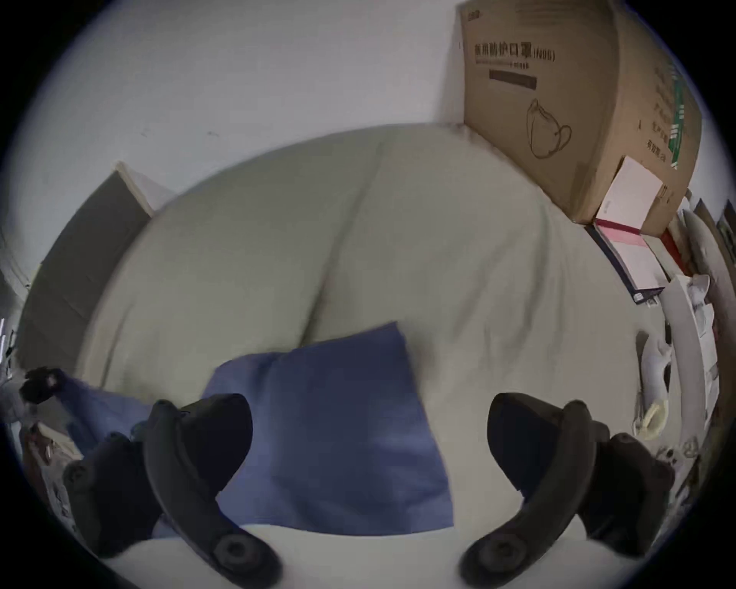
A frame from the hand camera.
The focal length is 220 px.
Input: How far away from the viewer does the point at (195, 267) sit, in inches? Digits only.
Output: 11.7
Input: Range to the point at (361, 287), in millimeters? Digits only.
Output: 223
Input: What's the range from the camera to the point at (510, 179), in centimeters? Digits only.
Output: 32.1
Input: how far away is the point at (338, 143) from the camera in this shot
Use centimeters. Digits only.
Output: 51.9
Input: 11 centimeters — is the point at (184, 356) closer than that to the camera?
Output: No.
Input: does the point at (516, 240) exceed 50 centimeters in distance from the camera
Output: No.
